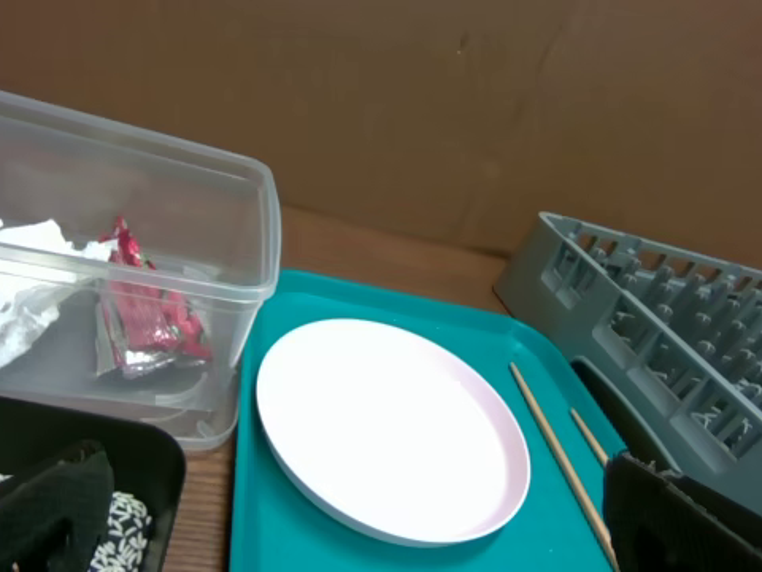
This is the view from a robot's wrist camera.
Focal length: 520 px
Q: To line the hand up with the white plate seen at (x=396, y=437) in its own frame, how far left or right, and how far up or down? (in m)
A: right by 0.023, down by 0.168
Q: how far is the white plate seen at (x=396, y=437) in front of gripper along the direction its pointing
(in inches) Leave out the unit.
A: 7.6
